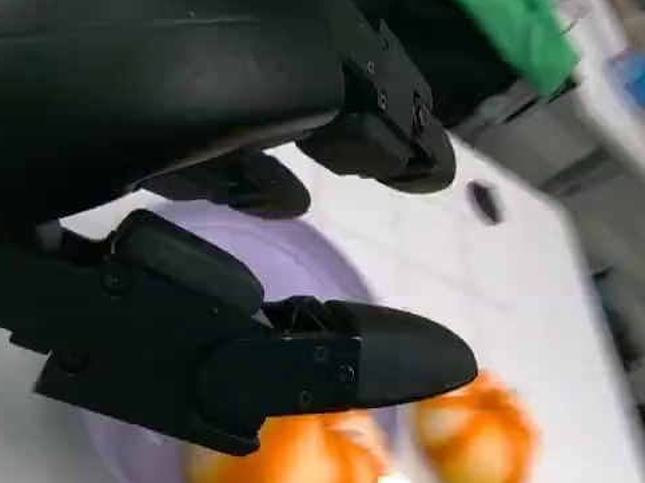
Does the spot at <152, 472> lie farther from the camera than the spot at <570, 431>? Yes or no?
Answer: No
Does the spot at <632, 72> lie farther from the camera than the spot at <450, 243>? Yes or no?
Answer: Yes
Does the spot at <636, 151> lie farther from the camera than the spot at <644, 268>? Yes or no?
Answer: No
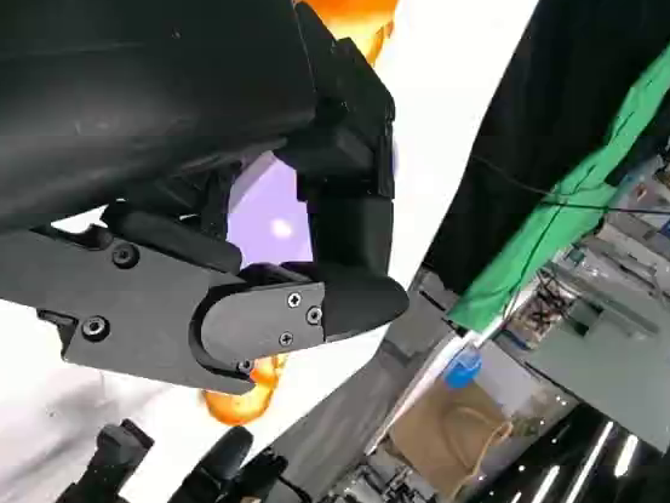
Does the spot at <651, 342> lie farther from the camera than the spot at <668, 96>? Yes or no?
Answer: Yes
Does the spot at <622, 449> lie farther from the camera than the spot at <636, 330>? Yes or no?
Answer: Yes
Does the spot at <517, 476> lie farther from the camera than the spot at <467, 296>? Yes or no?
Answer: Yes
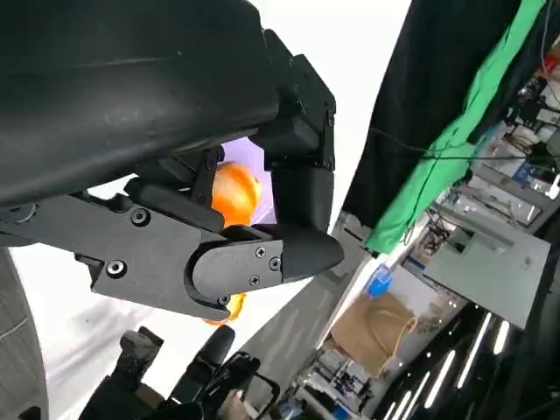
Does the spot at <355, 78> lie farther from the camera than the spot at <439, 408>? Yes or no?
Answer: No
Does the spot at <105, 334> lie farther from the camera than the spot at <357, 106>? Yes or no?
Answer: No
Does the spot at <415, 285> lie farther from the camera than the spot at <414, 372>? Yes or no?
Answer: Yes
